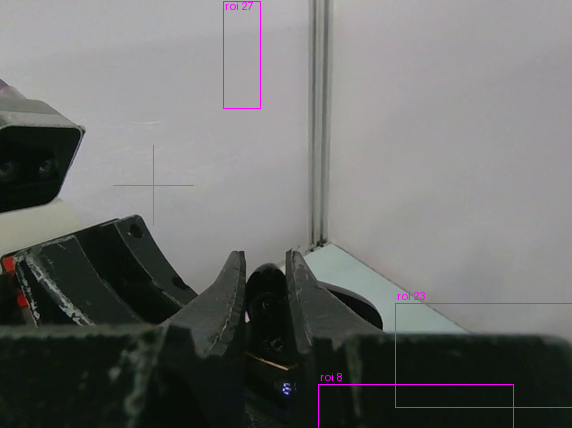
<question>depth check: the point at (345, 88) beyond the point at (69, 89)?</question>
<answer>yes</answer>
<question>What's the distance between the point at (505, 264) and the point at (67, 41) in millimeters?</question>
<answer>671</answer>
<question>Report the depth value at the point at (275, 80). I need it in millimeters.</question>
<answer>696</answer>
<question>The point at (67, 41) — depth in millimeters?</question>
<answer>486</answer>
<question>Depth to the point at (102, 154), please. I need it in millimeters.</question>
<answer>567</answer>
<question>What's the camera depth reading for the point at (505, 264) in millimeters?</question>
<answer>567</answer>
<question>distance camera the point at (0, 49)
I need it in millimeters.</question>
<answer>448</answer>
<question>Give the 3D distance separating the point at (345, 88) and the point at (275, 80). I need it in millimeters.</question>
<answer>128</answer>
